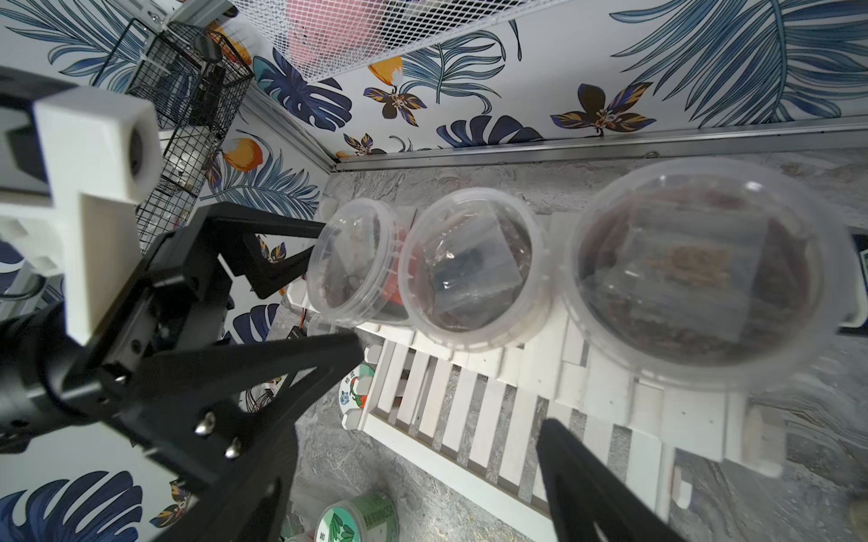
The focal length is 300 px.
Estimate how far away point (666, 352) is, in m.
0.092
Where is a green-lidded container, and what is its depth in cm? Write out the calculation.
Position in the image: (363, 518)
Edge pixels: (322, 518), (397, 518)
Span in the image = 397 − 322 = 75 px
Actual span ≈ 10.7 cm
Depth = focal length × actual span / span in the image = 300 × 10.7 / 75 = 42.8 cm
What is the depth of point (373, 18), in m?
0.274
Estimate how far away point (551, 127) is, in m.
0.510
